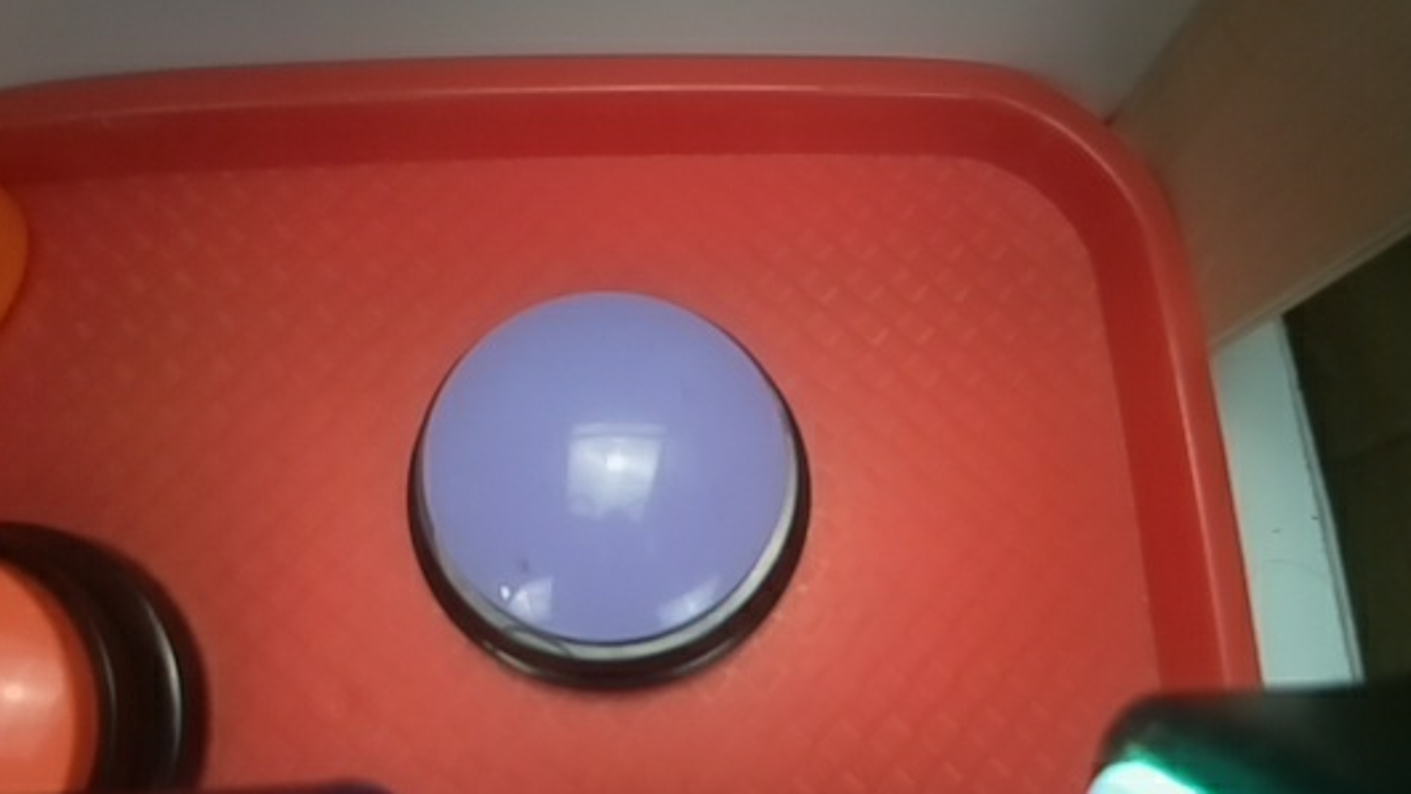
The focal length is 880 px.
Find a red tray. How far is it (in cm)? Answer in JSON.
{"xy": [272, 251], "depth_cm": 19.9}
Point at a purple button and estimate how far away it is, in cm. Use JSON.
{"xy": [634, 393], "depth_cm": 17.1}
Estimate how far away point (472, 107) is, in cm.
20.3
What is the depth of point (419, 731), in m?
0.181
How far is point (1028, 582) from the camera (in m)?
0.206
